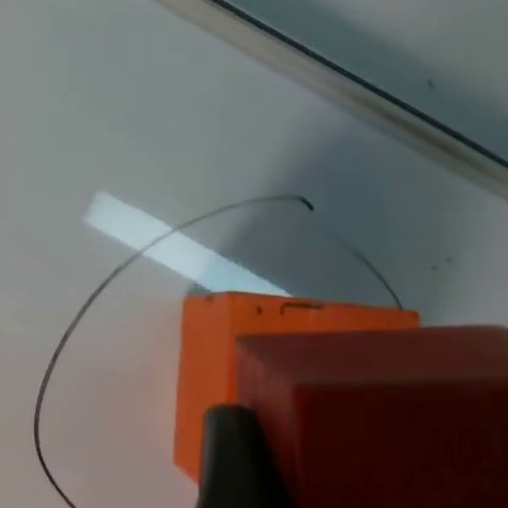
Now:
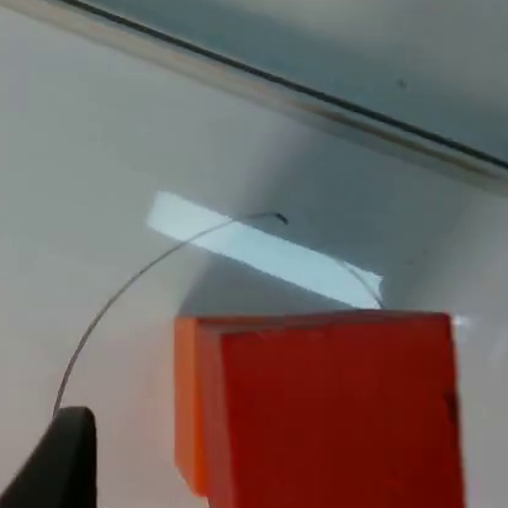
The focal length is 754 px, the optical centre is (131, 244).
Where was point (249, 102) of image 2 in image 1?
[283, 77]
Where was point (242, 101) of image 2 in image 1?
[276, 75]
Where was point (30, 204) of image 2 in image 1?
[39, 156]
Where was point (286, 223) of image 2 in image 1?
[311, 209]
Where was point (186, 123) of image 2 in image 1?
[216, 91]
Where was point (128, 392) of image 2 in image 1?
[126, 374]
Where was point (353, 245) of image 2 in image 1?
[375, 240]
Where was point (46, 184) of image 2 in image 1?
[59, 137]
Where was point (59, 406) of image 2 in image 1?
[48, 382]
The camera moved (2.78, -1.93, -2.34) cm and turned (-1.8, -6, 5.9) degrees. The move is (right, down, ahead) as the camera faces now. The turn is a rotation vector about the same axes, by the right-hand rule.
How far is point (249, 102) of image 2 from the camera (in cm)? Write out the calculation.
In image 1: (283, 77)
Lens distortion: small
Without the rotation = (283, 77) rotated by (1.8, 6, -5.9) degrees = (349, 28)
Disparity in x = 349 - 249 = 100 px
Pixels from centre = 349 - 131 = 218 px
Depth = (focal length × move right - pixels from centre × move ahead) / disparity = (754 × 2.78 - 218 × (-2.34)) / 100 = (2096.12 - (-510.12)) / 100 = 2606.24 / 100 = 26.1 cm
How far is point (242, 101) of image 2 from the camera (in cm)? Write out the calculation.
In image 1: (276, 75)
Lens distortion: small
Without the rotation = (276, 75) rotated by (1.8, 6, -5.9) degrees = (341, 27)
Disparity in x = 341 - 242 = 99 px
Pixels from centre = 341 - 131 = 210 px
Depth = (focal length × move right - pixels from centre × move ahead) / disparity = (754 × 2.78 - 210 × (-2.34)) / 99 = (2096.12 - (-491.4)) / 99 = 2587.52 / 99 = 26.1 cm
